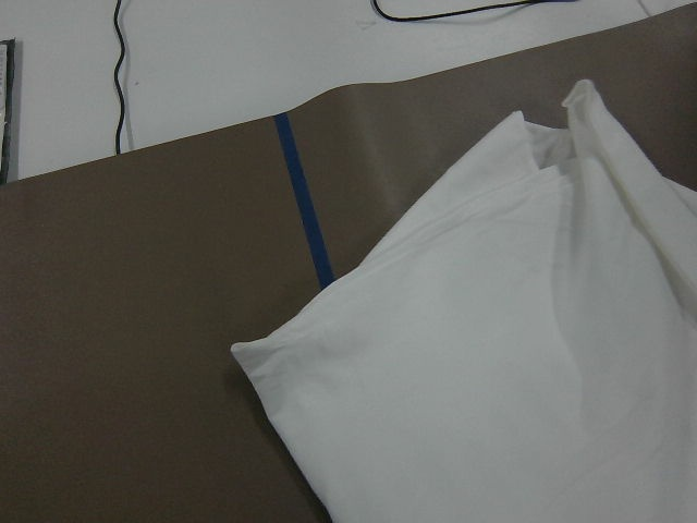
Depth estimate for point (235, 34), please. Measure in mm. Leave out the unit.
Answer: 553
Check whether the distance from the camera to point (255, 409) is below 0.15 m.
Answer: no
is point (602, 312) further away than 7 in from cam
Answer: yes
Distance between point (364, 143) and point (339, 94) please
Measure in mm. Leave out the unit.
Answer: 47
